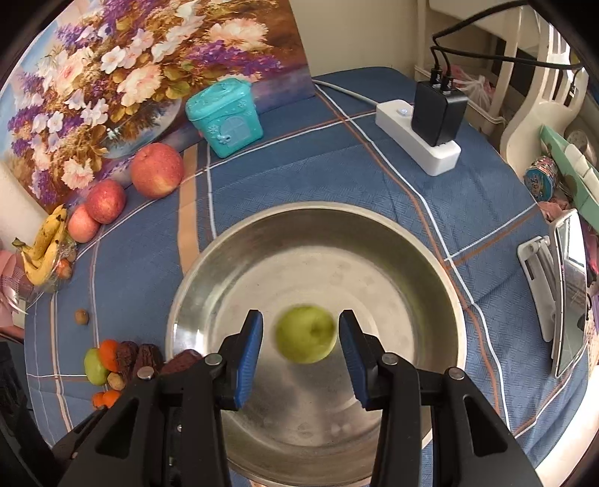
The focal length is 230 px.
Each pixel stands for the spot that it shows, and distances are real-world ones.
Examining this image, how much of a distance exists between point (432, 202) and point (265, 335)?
0.643 ft

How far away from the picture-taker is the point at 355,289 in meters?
0.183

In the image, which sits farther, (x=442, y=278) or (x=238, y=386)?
(x=442, y=278)

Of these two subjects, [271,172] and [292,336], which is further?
[271,172]

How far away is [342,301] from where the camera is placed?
0.598ft

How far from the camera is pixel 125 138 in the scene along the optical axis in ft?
0.819

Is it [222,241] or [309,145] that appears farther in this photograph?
[309,145]

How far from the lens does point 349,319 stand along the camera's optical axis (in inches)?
4.20

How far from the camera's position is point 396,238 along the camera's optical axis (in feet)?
0.534

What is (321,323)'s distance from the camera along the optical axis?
11.6 centimetres

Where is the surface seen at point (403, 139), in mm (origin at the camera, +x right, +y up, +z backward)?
(121, 136, -220)

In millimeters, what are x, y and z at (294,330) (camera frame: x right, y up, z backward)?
(-2, -38, -115)

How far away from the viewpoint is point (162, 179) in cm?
24.3

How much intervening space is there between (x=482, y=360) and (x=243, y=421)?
8.32 inches

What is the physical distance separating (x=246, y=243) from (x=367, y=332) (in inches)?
4.88

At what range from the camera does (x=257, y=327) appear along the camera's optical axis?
10.7cm

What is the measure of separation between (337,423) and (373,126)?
326 mm
